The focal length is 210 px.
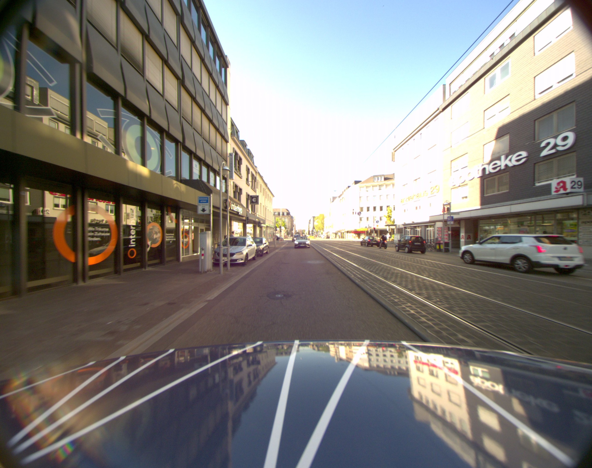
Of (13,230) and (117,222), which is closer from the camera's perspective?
(13,230)

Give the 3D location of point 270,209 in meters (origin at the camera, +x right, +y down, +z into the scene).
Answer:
(-5.96, -6.09, 47.38)

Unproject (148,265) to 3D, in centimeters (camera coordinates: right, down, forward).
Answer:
(-673, 131, 943)

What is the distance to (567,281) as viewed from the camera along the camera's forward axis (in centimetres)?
746

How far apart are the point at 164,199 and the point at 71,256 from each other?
308cm

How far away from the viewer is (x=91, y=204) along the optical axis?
295 inches

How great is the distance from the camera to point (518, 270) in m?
8.37

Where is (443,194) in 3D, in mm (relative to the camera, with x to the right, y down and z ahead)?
(16739, -4737, 23819)

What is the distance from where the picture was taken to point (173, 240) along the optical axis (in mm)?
11224

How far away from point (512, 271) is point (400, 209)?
26.4m

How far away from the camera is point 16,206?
189 inches

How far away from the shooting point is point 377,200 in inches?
2370

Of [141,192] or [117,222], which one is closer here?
[141,192]

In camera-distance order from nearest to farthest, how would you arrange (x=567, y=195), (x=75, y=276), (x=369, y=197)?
1. (x=75, y=276)
2. (x=567, y=195)
3. (x=369, y=197)

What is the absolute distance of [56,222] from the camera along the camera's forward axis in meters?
6.01

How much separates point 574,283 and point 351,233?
197 feet

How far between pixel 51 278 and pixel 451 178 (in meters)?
30.1

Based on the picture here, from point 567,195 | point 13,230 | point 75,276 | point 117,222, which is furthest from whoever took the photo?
point 567,195

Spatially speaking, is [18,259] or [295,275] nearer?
[18,259]

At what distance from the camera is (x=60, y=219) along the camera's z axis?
582cm

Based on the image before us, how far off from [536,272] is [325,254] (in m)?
10.9

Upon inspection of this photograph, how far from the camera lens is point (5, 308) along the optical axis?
15.3ft

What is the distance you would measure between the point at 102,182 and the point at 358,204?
2450 inches
